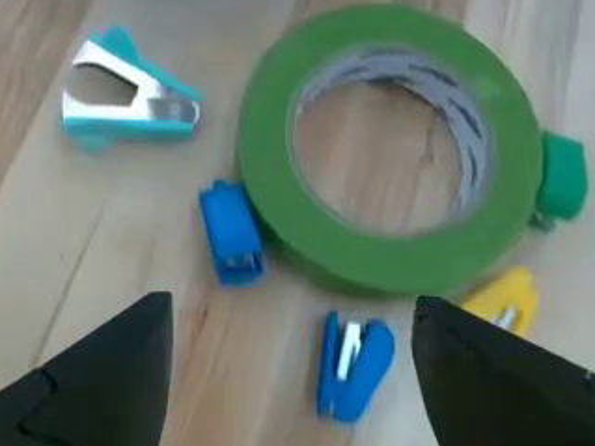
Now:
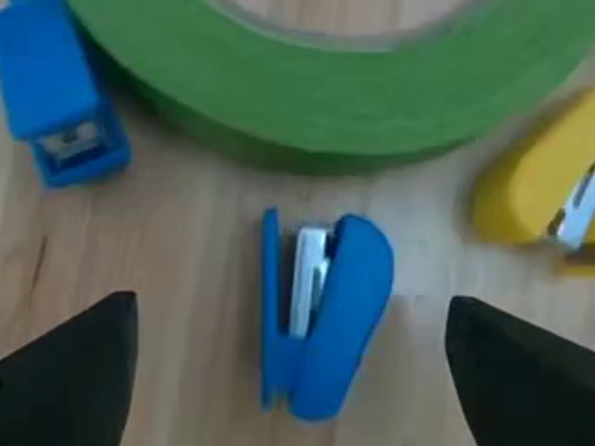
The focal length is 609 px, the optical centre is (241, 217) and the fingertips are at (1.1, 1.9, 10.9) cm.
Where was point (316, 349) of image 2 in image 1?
[350, 387]
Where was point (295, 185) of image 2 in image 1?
[345, 302]
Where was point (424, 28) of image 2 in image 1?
[423, 229]
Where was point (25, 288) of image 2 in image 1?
[192, 336]
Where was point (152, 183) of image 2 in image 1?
[270, 291]
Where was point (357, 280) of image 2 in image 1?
[374, 353]
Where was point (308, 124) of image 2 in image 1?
[357, 268]
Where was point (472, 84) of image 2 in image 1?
[442, 262]
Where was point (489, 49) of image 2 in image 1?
[452, 246]
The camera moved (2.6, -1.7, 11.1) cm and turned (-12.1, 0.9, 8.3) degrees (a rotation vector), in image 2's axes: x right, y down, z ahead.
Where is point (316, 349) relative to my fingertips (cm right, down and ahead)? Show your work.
In image 1: (350, 387)
Lens distortion: small
With the camera's turn undone = (350, 387) rotated by (12.1, -0.9, -8.3) degrees = (350, 238)
Disparity in y = 238 - 349 = -111 px
Pixels from centre = 238 - 217 = 21 px
Depth = (focal length · move down - pixels from centre · move ahead) / disparity = (609 · (-1.7) - 21 · 11.1) / (-111) = (-1035.3 - 233.1) / (-111) = -1268.4 / (-111) = 11.4 cm
Right of the camera = (x - centre x) · depth / focal length = (316 - 241) · 11.4 / 609 = 1.4 cm
Down from the camera = (y - centre y) · depth / focal length = (349 - 217) · 11.4 / 609 = 2.5 cm
From the fingertips = (right, down, depth) - fingertips = (1.4, 2.5, 11.4) - (1.1, 1.9, 10.9) = (0.3, 0.6, 0.5) cm
Would the fingertips close on that exact spot? yes
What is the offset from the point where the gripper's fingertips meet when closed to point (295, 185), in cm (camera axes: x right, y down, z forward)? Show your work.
In image 1: (345, 302)
Lens distortion: small
With the camera's turn undone = (345, 302) rotated by (12.1, -0.9, -8.3) degrees = (337, 158)
Disparity in x = 337 - 295 = 42 px
Pixels from centre = 337 - 241 = 96 px
Depth = (focal length · move right - pixels from centre · move ahead) / disparity = (609 · 2.6 - 96 · 11.1) / 42 = (1583.4 - 1065.6) / 42 = 517.8 / 42 = 12.3 cm
Right of the camera = (x - centre x) · depth / focal length = (295 - 241) · 12.3 / 609 = 1.1 cm
Down from the camera = (y - centre y) · depth / focal length = (185 - 217) · 12.3 / 609 = -0.6 cm
From the fingertips = (right, down, depth) - fingertips = (1.1, -0.6, 12.3) - (1.1, 1.9, 10.9) = (0.0, -2.5, 1.4) cm
Would the fingertips close on that exact spot? no
